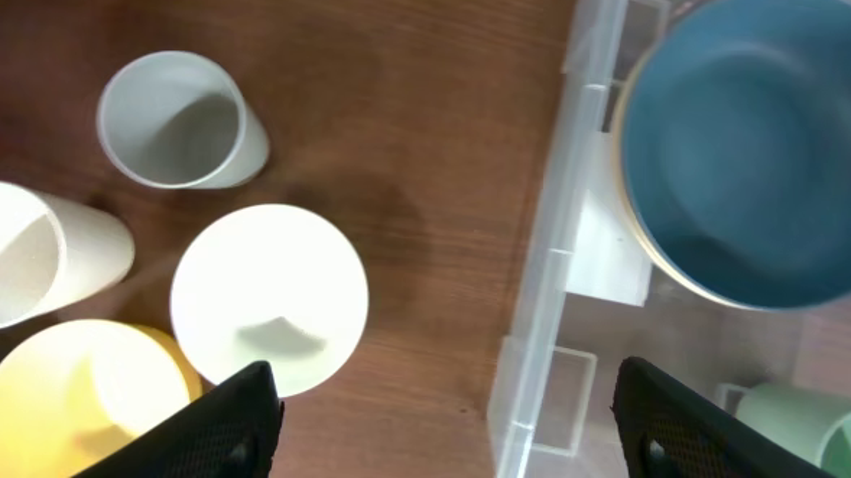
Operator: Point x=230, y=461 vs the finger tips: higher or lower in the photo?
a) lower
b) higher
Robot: a)
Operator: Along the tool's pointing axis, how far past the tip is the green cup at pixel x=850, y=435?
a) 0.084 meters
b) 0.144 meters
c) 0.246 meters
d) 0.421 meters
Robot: b)
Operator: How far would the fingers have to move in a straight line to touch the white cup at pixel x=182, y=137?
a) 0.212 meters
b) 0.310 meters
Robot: b)
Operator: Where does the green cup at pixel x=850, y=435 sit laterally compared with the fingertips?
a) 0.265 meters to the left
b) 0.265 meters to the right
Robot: b)
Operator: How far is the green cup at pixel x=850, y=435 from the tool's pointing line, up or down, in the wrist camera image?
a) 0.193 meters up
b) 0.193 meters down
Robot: b)
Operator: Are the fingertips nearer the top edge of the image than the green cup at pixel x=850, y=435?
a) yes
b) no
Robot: a)
